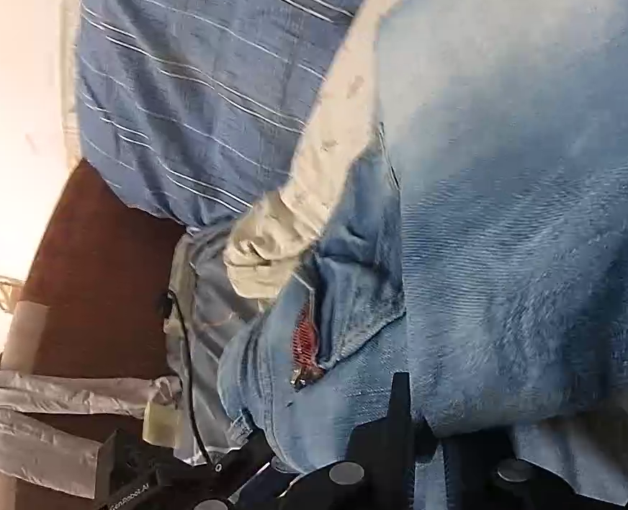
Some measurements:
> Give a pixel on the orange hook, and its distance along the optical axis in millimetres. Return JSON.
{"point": null, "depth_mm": null}
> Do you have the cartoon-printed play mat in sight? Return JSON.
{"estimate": false}
